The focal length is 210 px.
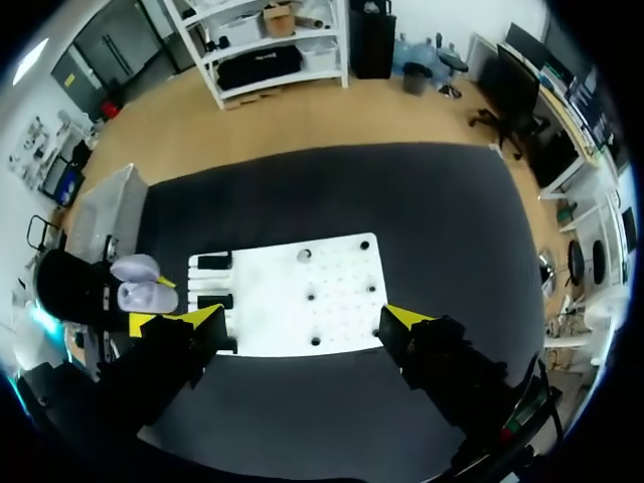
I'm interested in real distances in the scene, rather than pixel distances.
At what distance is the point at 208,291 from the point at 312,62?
5.972 feet

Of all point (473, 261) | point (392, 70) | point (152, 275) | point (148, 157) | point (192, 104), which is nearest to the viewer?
point (152, 275)

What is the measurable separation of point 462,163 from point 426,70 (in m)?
1.682

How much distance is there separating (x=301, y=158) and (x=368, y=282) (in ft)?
0.788

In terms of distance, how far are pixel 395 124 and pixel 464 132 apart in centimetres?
62.3

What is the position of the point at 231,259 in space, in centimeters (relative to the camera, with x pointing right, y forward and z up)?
(-11.2, 29.1, -3.5)

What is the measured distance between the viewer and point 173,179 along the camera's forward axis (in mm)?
400

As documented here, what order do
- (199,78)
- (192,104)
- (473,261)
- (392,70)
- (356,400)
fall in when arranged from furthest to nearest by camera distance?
1. (199,78)
2. (192,104)
3. (392,70)
4. (473,261)
5. (356,400)

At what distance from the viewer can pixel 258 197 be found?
34.8cm

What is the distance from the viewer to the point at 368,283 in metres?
0.274

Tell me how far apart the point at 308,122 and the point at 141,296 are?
5.150ft

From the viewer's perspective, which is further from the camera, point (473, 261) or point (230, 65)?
point (230, 65)

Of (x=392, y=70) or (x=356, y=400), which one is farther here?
(x=392, y=70)

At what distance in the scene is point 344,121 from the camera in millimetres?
1379

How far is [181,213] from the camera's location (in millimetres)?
362

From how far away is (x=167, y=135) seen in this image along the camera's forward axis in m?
1.653

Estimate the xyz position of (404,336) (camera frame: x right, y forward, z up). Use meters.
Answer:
(0.039, 0.074, -0.042)

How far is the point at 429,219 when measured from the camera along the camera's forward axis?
299 mm

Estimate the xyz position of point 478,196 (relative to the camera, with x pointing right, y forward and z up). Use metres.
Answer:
(0.313, 0.300, 0.070)

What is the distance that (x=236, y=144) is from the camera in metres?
1.429

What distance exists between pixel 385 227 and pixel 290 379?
0.856ft

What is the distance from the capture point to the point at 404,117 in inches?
52.73

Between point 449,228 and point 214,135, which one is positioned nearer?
point 449,228
